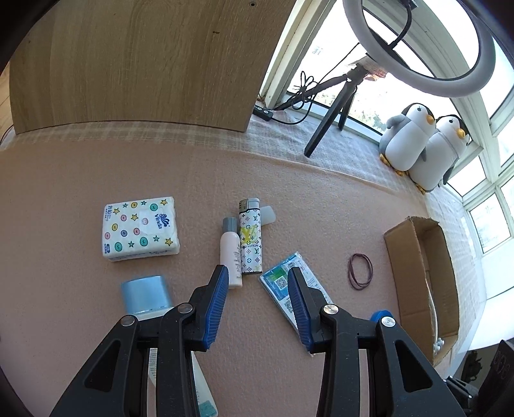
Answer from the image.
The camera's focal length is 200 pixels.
If this photo were mirrored horizontally, would the pink bottle located at 231,251 appear to the left or right of the tissue pack?
Left.
If a detector's box for the patterned lighter landed squarely on the tissue pack, is the box displaced to the right or left of where it belongs?
Left.
